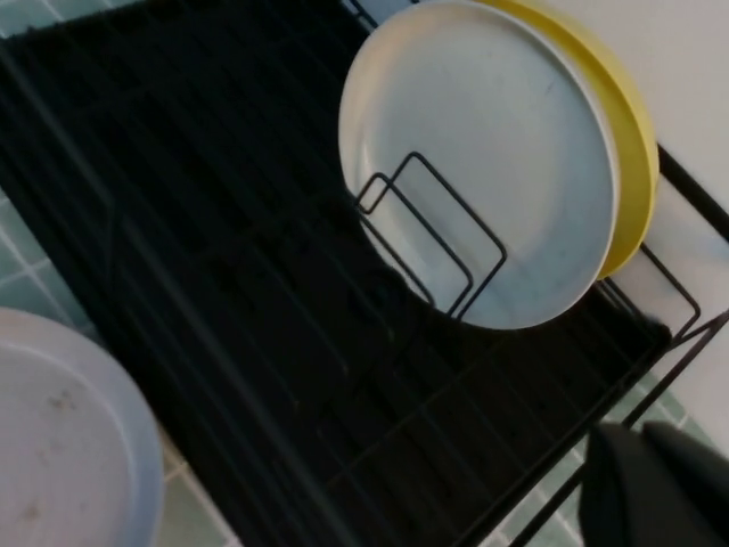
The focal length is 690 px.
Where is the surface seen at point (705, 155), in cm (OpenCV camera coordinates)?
(21.1, -7.6, 41.8)

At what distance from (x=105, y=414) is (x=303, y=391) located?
0.378ft

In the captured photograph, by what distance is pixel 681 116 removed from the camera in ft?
1.366

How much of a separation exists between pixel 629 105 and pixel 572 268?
0.088m

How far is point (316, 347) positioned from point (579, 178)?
18.8 cm

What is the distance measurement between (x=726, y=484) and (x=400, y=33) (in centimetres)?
33.3

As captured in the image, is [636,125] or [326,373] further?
[326,373]

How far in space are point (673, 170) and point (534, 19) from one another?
0.534 ft

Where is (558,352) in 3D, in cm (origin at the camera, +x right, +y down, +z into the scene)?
(14.5, 5.1, 49.3)

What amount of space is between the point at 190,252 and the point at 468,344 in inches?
7.74

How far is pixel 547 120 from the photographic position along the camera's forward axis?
0.349 metres

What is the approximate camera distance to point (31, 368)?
0.359 meters

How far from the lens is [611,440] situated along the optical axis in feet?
0.345

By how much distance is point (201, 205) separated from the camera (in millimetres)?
455

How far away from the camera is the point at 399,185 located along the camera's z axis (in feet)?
1.422

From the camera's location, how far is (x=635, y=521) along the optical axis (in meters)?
0.083

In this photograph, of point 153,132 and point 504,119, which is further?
point 153,132

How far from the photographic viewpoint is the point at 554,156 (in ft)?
1.167

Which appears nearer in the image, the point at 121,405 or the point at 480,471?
the point at 121,405

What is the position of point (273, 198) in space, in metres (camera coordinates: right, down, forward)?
(-0.056, -0.057, 0.474)

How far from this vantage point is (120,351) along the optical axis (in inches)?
15.96
